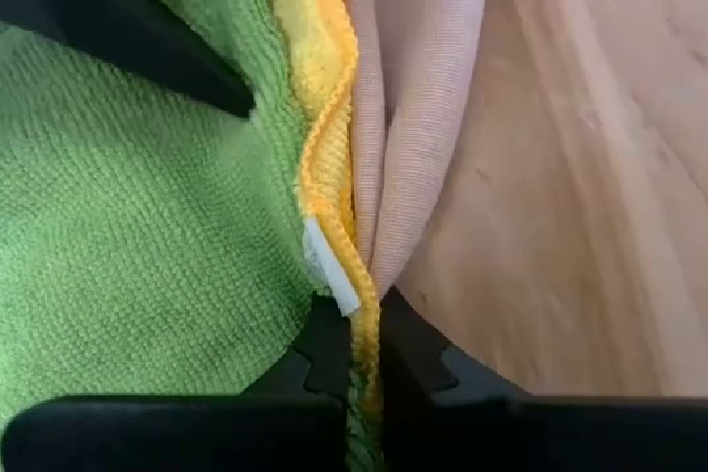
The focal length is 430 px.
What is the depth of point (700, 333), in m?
0.076
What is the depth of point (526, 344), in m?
0.089
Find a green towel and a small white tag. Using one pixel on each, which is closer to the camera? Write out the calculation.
Green towel: pixel (101, 273), depth ≈ 12.4 cm
Small white tag: pixel (320, 255), depth ≈ 8.6 cm
Depths: 8.6 < 12.4
Closer: small white tag
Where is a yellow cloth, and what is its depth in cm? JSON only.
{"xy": [317, 28], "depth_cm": 9.4}
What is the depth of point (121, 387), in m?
0.123
